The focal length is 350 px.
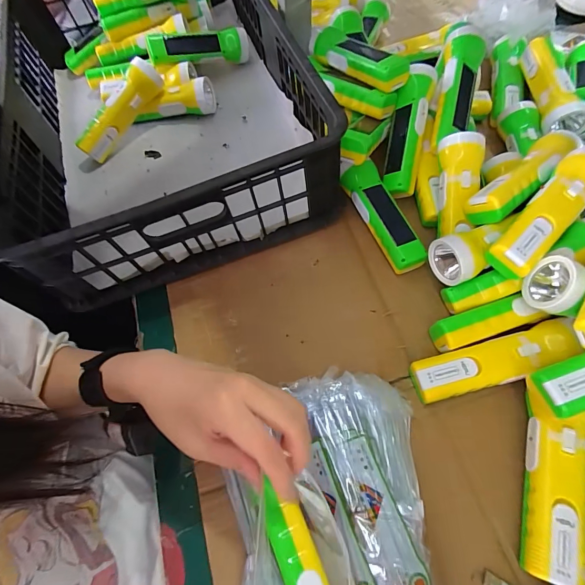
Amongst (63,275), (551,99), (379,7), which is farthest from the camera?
(379,7)

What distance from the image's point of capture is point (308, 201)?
43.5 cm

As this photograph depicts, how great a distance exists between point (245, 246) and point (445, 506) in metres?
0.359

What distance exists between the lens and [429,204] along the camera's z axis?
1.521 feet

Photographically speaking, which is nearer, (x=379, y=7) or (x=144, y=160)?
(x=144, y=160)

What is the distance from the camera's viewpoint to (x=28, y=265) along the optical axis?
37.0cm

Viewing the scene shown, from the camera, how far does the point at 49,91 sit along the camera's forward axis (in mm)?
631

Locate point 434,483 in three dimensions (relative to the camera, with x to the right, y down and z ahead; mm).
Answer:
(134, 181, 335)

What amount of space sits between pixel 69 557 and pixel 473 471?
1.153ft

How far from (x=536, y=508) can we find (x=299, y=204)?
0.376 metres

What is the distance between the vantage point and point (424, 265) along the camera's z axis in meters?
0.445

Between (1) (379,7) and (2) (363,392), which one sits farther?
(1) (379,7)

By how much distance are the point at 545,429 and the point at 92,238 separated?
0.474 m

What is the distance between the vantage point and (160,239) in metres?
0.401

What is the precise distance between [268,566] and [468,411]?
0.237 metres

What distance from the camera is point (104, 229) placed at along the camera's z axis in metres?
0.353

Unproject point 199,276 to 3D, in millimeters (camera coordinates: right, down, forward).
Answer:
(-121, -21, 463)

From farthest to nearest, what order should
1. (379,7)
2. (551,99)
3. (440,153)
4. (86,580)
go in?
(379,7) > (551,99) > (440,153) > (86,580)

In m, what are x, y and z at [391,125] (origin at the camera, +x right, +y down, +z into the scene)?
(0.138, -0.233, 0.494)

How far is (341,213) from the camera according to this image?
1.565 ft

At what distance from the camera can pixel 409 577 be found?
0.914ft

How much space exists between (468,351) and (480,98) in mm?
416

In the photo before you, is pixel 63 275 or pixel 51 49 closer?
pixel 63 275
